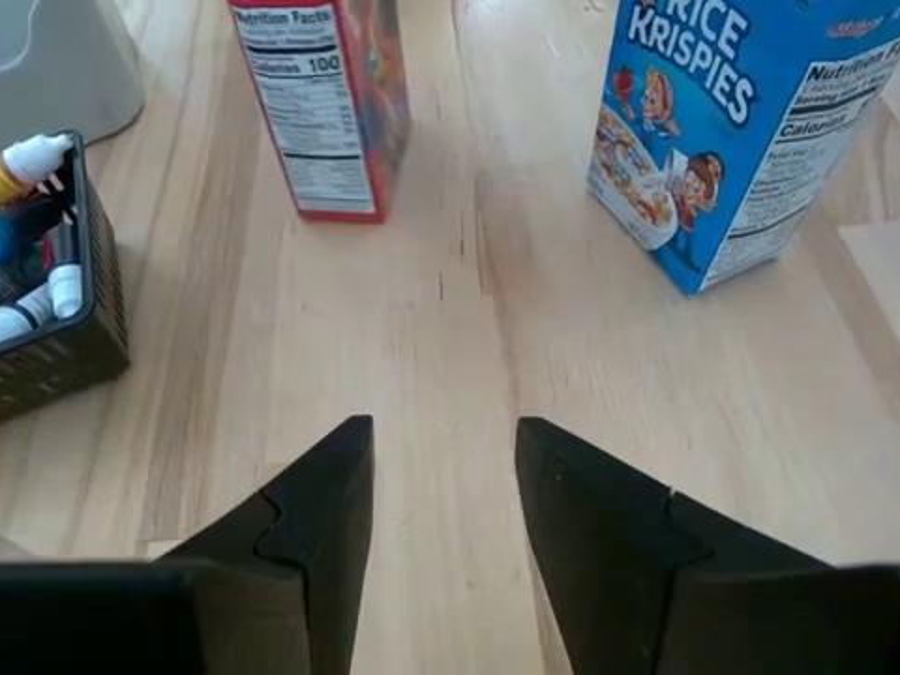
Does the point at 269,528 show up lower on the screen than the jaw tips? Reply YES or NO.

YES

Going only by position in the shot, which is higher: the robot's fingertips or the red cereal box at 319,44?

the red cereal box at 319,44

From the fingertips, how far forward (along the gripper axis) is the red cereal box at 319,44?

128 mm

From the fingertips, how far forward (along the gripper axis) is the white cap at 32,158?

166 mm

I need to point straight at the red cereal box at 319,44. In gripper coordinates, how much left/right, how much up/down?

left 35 mm, up 80 mm

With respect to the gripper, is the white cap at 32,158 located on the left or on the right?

left

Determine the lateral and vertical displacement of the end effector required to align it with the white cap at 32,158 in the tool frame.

left 162 mm, up 42 mm

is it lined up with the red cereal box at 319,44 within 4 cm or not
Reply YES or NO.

NO

